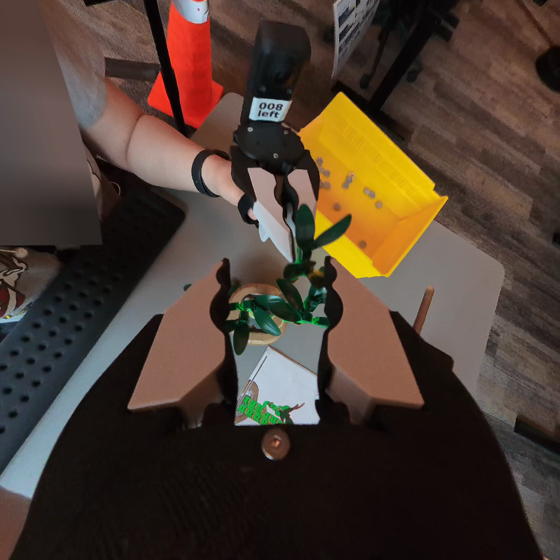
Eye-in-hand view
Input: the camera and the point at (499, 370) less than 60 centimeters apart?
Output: no
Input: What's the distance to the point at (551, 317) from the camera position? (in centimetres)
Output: around 150.6 centimeters
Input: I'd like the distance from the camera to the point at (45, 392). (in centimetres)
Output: around 32.9 centimeters
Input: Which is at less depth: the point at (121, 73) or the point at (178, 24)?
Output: the point at (178, 24)
